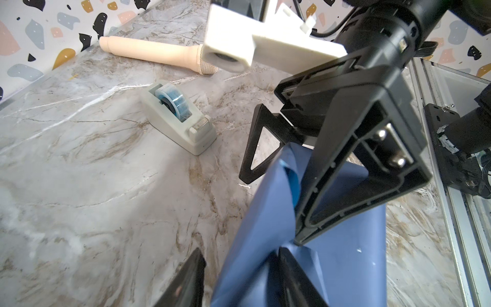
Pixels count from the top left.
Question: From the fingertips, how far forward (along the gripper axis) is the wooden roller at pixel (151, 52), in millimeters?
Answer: About 332 mm

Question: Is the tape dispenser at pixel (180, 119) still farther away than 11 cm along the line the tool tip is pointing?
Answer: Yes

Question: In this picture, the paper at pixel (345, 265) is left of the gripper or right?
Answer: Right

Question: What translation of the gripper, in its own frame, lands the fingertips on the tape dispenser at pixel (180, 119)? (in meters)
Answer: Left 0.088 m, then up 0.026 m, then forward 0.194 m

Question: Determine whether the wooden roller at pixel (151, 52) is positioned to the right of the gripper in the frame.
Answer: No

